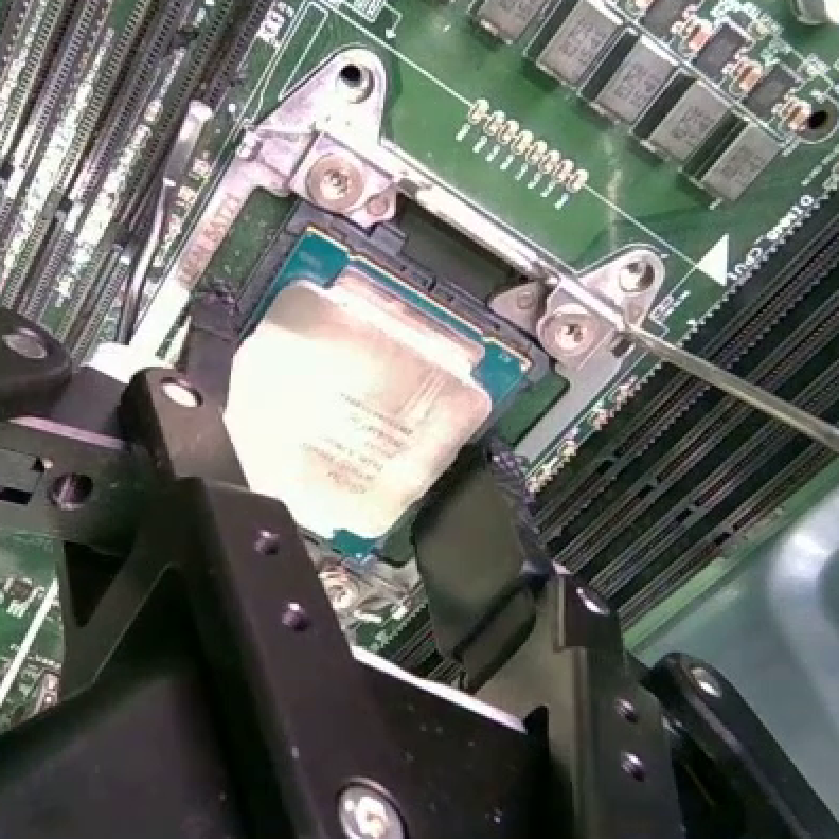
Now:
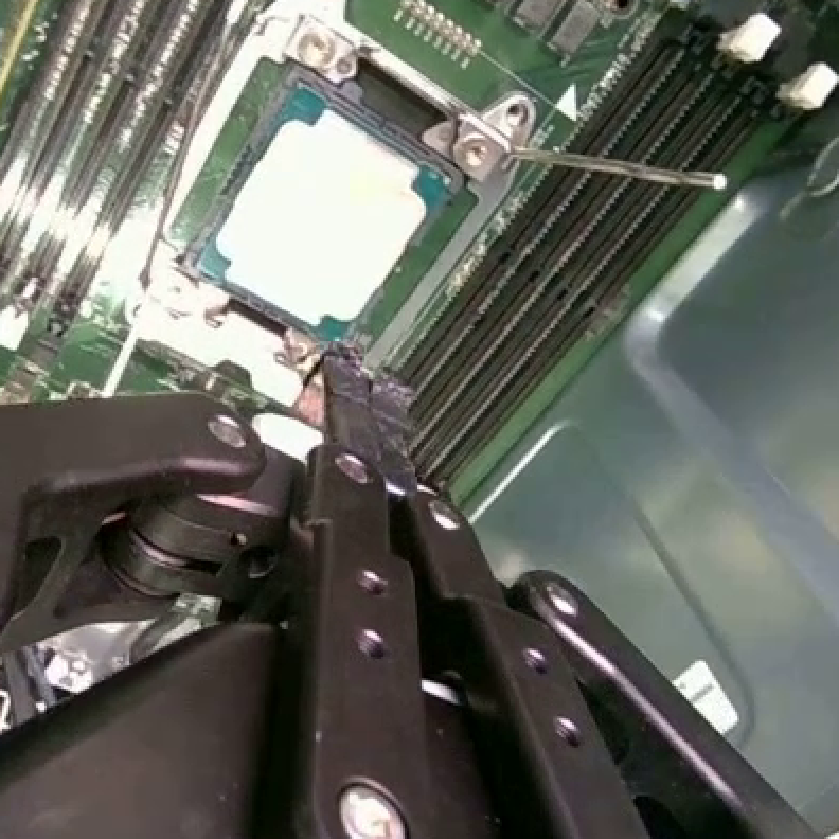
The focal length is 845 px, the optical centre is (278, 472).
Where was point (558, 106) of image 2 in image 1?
[699, 266]
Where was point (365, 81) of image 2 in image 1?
[410, 224]
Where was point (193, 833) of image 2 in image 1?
on the gripper
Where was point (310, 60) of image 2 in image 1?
[325, 198]
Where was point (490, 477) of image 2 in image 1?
hidden
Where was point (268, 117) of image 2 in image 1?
[264, 271]
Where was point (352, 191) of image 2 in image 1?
[384, 378]
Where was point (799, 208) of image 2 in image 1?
out of view
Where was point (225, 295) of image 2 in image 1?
hidden
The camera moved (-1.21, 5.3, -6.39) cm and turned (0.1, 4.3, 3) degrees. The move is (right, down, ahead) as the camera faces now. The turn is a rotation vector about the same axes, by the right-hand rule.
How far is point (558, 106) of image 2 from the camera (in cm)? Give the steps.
Same point in image 1: (699, 266)
Lens distortion: small
With the camera's turn undone = (699, 266) rotated by (-0.1, -4.3, -3) degrees = (612, 255)
Shift in y = 255 - 106 = 149 px
Pixels from centre = 255 - 472 = -217 px
Depth = (focal length · move down - pixels from centre · move ahead) / shift = (845 · 5.3 - (-217) · (-6.39)) / 149 = (4478.5 - 1386.63) / 149 = 3091.87 / 149 = 20.8 cm
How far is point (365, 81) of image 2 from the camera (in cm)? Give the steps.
Same point in image 1: (410, 224)
Lens distortion: small
With the camera's turn undone = (410, 224) rotated by (-0.1, -4.3, -3) degrees = (333, 223)
Shift in y = 223 - 81 = 142 px
Pixels from centre = 223 - 472 = -249 px
Depth = (focal length · move down - pixels from centre · move ahead) / shift = (845 · 5.3 - (-249) · (-6.39)) / 142 = (4478.5 - 1591.11) / 142 = 2887.39 / 142 = 20.3 cm
